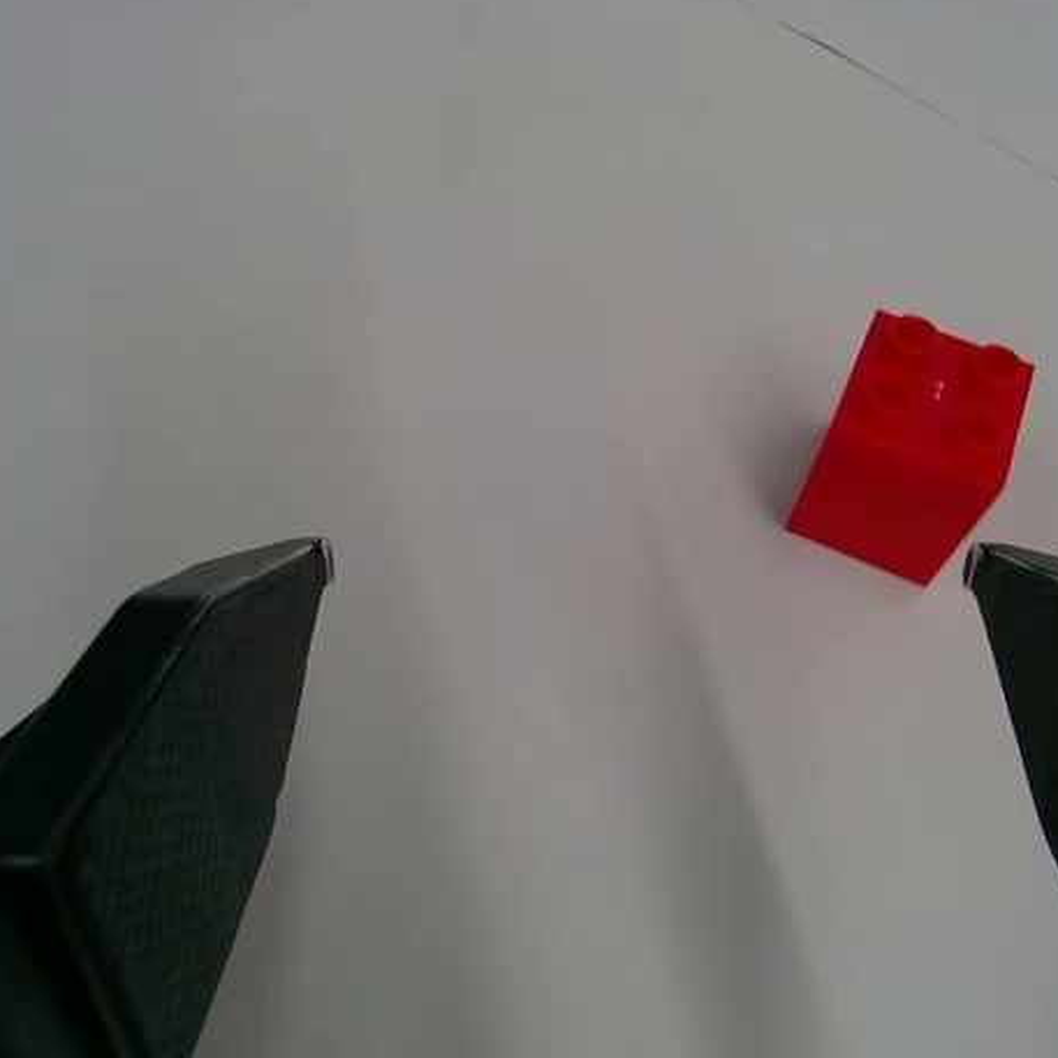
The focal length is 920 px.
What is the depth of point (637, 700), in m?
0.16
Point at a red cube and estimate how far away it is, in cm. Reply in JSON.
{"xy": [913, 461], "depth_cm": 15.4}
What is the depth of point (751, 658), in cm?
16.8
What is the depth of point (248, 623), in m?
0.08
